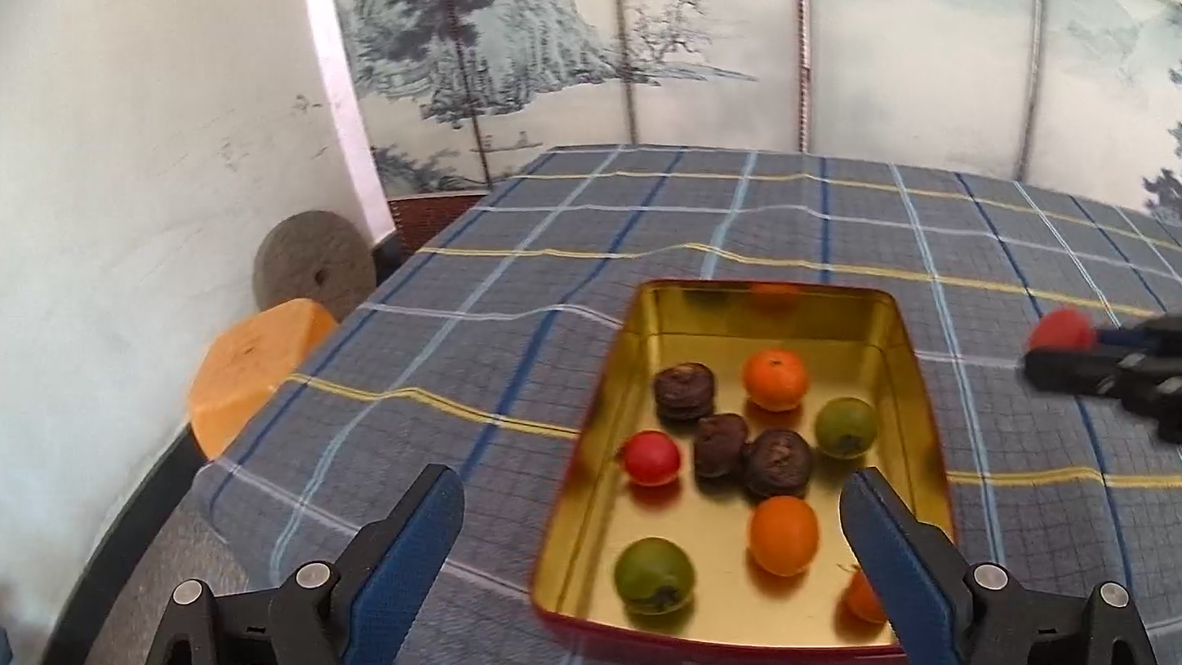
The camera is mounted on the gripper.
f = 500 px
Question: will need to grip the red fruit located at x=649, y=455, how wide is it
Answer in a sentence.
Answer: The red fruit located at x=649, y=455 is approximately 30 mm in width.

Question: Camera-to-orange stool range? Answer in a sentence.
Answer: Relative to the camera, the orange stool sits at a depth of 682 mm.

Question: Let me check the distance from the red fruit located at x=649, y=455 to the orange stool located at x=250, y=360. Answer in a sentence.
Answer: From the red fruit located at x=649, y=455 to the orange stool located at x=250, y=360 it is 825 mm.

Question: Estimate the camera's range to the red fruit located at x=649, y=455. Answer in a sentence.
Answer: The distance between the lens and the red fruit located at x=649, y=455 is 256 mm.

